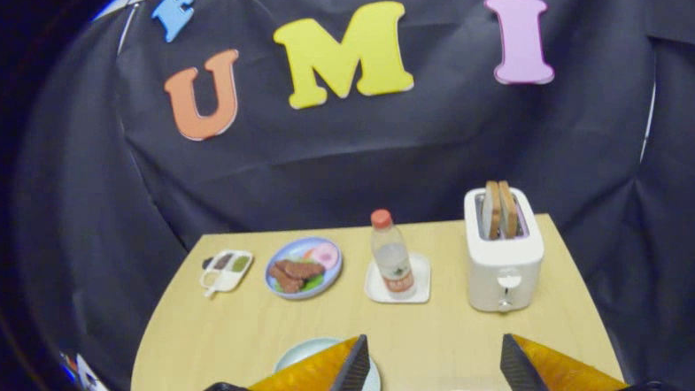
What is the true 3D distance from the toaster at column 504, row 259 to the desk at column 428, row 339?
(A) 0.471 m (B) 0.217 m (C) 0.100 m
(B) 0.217 m
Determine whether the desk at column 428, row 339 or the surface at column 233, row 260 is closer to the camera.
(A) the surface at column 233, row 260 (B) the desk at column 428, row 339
(B) the desk at column 428, row 339
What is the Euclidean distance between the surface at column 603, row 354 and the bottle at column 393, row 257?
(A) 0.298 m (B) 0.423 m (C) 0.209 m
(B) 0.423 m
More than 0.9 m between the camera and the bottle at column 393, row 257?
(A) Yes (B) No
(B) No
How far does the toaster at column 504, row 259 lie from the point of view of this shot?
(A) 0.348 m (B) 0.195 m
(A) 0.348 m
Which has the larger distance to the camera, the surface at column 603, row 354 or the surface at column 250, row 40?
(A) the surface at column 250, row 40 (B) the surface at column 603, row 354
(A) the surface at column 250, row 40
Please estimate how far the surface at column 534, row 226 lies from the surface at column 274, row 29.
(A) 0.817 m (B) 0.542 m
(A) 0.817 m
